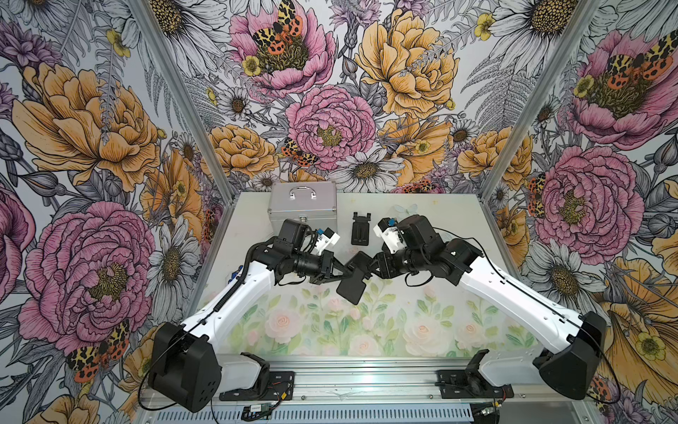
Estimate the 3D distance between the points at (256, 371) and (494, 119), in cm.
111.8
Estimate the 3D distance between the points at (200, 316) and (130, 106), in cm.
61.4
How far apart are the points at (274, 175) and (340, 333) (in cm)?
71.9
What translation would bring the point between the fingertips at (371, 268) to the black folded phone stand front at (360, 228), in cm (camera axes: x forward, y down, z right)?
28.6, -9.9, -1.6
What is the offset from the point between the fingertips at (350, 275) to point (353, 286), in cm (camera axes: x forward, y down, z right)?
0.1, 2.8, 0.7
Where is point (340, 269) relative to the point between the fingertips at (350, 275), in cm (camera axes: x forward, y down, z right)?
-0.7, -1.8, -2.9
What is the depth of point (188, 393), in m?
0.411
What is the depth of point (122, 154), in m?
0.676
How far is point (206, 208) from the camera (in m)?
1.087
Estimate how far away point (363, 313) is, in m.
0.890
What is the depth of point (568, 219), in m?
0.814
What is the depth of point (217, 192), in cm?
119.0
